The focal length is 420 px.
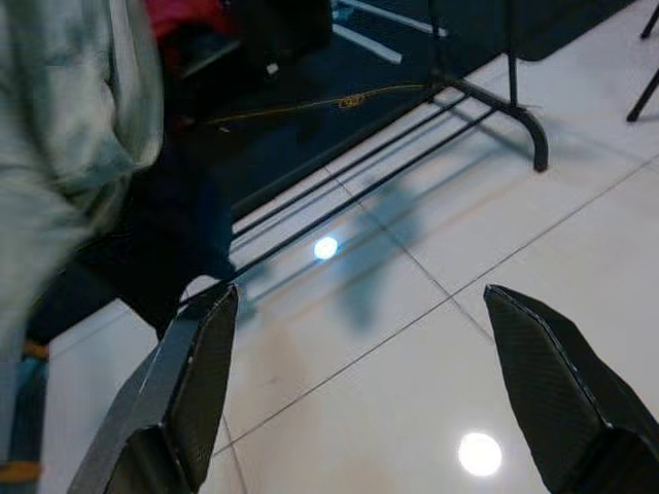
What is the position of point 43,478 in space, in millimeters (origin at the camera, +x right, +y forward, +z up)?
(-649, 941, -537)

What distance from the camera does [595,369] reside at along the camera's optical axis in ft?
0.249

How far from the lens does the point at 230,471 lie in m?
0.823

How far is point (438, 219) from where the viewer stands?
3.409 feet

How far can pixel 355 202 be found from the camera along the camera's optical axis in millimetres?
1210

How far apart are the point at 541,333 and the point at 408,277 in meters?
0.886

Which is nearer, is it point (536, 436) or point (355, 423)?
point (536, 436)

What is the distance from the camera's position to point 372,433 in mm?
772

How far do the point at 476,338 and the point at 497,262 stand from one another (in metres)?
0.182

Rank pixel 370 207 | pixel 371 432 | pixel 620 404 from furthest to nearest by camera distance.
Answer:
pixel 370 207, pixel 371 432, pixel 620 404

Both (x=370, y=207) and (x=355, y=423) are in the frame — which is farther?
(x=370, y=207)

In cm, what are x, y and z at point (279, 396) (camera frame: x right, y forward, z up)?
(-10.8, 89.2, -33.4)

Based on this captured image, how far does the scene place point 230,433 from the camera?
0.876m

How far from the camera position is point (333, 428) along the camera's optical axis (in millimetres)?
807

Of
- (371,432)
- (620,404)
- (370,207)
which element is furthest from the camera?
(370,207)

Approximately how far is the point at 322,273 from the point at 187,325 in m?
0.999

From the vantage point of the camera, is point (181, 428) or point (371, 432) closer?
point (181, 428)

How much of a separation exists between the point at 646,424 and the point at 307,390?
2.841 ft

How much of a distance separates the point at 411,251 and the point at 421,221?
97mm

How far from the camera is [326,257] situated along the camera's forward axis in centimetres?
110.7

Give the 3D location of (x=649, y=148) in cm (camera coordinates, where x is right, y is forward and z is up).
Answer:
(73.9, 95.7, 21.5)

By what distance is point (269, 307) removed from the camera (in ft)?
3.545

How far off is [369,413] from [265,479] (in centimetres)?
23.5
